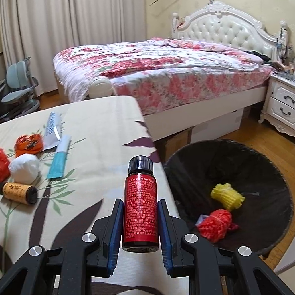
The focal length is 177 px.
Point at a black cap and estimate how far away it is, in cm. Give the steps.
Location: (140, 165)
Edges: (128, 165), (152, 165)
Apparent size = 152 − 128 = 24 px
Physical size ≈ 1.9 cm
Depth = focal length × physical size / apparent size = 177 × 1.9 / 24 = 14.0 cm
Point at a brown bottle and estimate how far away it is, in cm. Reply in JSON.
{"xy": [18, 192], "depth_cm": 17.7}
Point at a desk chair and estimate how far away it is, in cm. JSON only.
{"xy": [20, 82], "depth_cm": 188.2}
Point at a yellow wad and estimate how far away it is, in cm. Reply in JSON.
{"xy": [226, 195], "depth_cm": 35.7}
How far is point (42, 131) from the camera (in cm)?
32.7
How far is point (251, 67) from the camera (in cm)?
107.5
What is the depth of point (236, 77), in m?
0.990
